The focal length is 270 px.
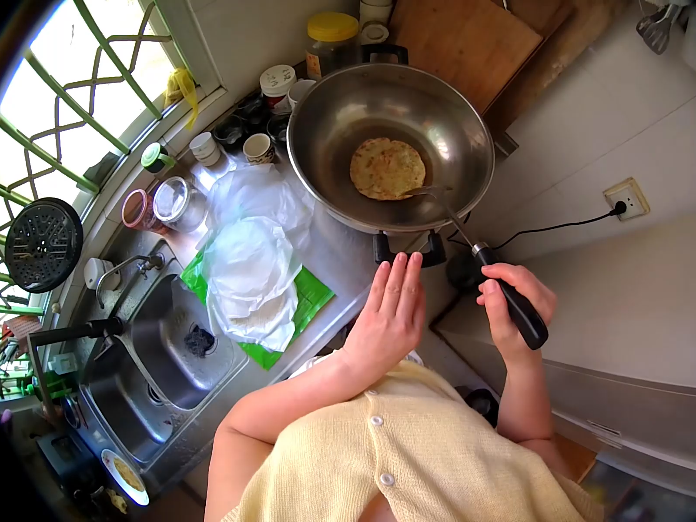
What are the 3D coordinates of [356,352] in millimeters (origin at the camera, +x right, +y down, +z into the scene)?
(8, 104, 296)

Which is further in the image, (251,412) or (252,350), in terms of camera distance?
(252,350)

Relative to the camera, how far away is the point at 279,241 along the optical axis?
1.715 ft

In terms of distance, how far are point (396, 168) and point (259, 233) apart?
12.11 inches

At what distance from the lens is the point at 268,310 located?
1.754 feet

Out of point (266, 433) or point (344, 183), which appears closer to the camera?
point (266, 433)

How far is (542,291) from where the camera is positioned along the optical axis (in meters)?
0.20

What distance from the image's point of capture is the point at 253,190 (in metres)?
0.58

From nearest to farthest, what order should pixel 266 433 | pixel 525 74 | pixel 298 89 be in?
pixel 266 433, pixel 525 74, pixel 298 89

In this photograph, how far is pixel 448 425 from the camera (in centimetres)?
21.4

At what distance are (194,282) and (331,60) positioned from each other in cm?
61.5

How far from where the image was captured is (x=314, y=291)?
55.5 cm

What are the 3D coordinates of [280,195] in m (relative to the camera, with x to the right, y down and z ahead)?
(-0.154, -0.145, 0.579)

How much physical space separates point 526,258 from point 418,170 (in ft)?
2.44

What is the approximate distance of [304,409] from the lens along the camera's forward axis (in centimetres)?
27.9

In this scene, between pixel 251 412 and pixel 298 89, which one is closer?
pixel 251 412

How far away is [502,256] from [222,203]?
3.560 ft

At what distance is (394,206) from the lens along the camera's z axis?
50.2cm

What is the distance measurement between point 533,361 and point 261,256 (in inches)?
19.48

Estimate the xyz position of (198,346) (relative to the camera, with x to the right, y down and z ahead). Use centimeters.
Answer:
(-45.8, 25.4, 69.2)

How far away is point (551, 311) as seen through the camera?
19.8cm

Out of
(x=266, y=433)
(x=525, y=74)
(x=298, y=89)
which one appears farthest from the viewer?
(x=298, y=89)

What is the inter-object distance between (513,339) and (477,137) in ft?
1.15
